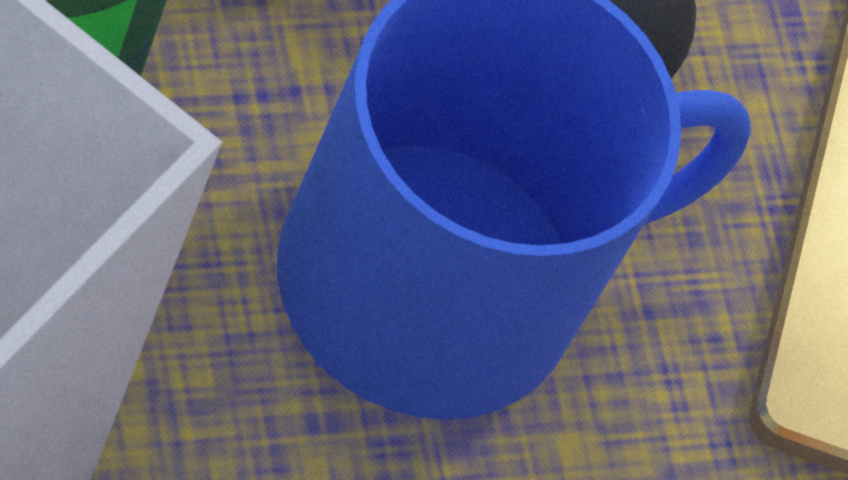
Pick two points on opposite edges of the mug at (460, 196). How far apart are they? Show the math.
Real span ≈ 13.4 cm
Endpoints: (316, 359), (624, 14)
Apparent span = sqrt((624 - 316)^2 + (359 - 14)^2) = 462 px
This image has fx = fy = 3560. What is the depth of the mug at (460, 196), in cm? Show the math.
Distance = focal length * real span / apparent span = 3560 * 13.4 / 462 = 103.3 cm
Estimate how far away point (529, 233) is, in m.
1.04
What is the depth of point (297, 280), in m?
1.00
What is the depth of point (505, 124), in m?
1.03
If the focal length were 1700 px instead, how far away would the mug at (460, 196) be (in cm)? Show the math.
Distance = focal length * real span / apparent span = 1700 * 13.4 / 462 = 49.3 cm
